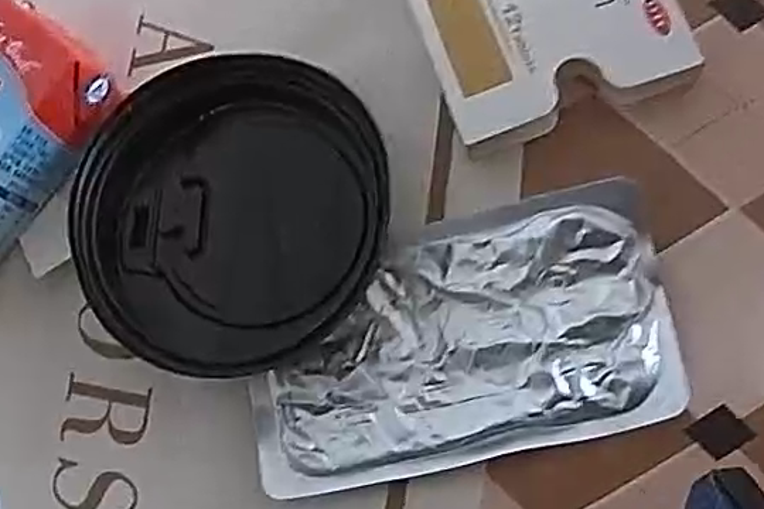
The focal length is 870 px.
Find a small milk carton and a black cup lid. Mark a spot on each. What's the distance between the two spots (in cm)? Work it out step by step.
Small milk carton: pixel (10, 103), depth: about 22.7 cm
Black cup lid: pixel (229, 200), depth: about 23.1 cm
Gap across the image: about 6.7 cm
Depth gap = 23.1 - 22.7 = 0.4 cm
Total distance = sqrt(gap across the image^2 + depth gap^2) = sqrt(6.7^2 + 0.4^2) = 6.7 cm
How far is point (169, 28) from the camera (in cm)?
25.7
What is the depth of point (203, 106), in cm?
23.7
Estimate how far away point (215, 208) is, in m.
0.231
